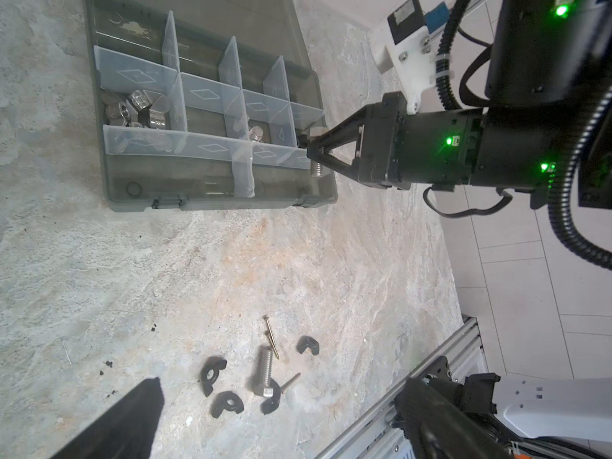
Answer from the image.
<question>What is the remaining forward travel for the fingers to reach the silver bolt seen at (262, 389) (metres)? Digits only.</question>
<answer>0.147</answer>
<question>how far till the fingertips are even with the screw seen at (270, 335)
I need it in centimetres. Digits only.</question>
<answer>20.1</answer>
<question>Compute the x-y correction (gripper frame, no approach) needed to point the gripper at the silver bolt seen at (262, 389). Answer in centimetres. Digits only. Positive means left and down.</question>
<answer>(+2.1, +20.3)</answer>
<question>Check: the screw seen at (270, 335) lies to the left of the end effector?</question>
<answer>yep</answer>
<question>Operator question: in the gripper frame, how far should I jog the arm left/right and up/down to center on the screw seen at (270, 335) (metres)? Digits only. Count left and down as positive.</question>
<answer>(+0.013, +0.173)</answer>
